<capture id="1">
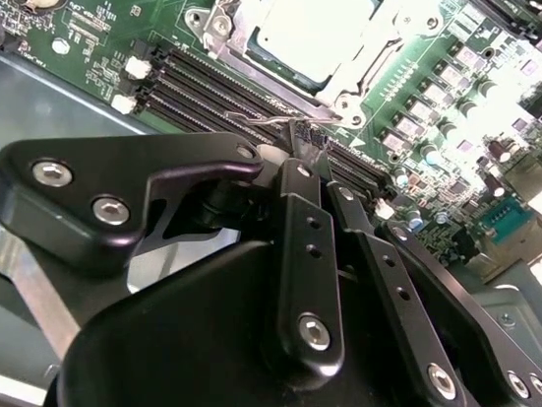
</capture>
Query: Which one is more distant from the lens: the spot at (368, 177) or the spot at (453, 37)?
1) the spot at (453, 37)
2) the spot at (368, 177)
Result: 2)
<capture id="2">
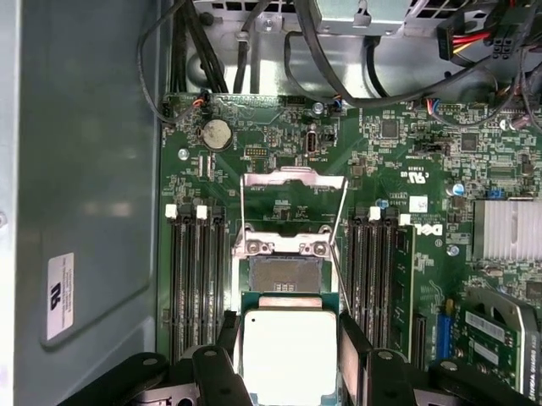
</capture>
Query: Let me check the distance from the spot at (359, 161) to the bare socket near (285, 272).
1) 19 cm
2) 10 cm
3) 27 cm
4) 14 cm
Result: 2)
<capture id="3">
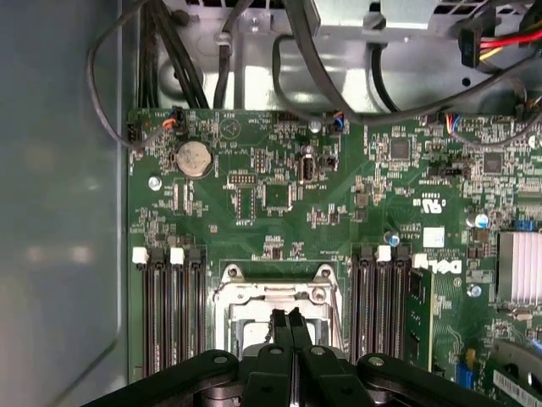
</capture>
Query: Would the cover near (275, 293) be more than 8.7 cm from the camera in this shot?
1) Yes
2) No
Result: 1)
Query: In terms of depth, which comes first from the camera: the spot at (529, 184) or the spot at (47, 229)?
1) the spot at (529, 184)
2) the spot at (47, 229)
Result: 2)
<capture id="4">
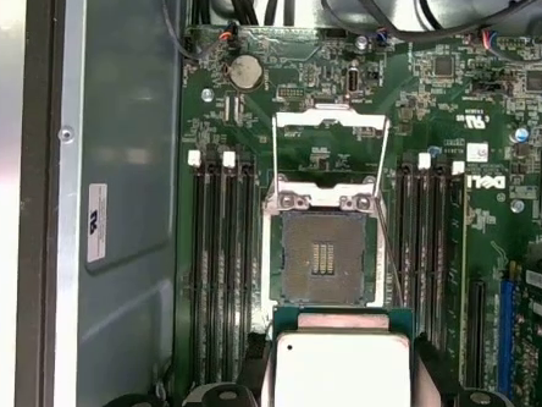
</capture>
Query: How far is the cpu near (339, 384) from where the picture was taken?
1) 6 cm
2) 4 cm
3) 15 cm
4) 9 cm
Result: 3)
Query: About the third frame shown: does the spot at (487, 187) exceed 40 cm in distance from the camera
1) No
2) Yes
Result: 1)
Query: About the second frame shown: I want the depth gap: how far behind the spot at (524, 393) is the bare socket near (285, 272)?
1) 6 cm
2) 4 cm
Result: 1)
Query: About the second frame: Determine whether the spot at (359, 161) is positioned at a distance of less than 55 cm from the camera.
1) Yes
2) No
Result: 1)
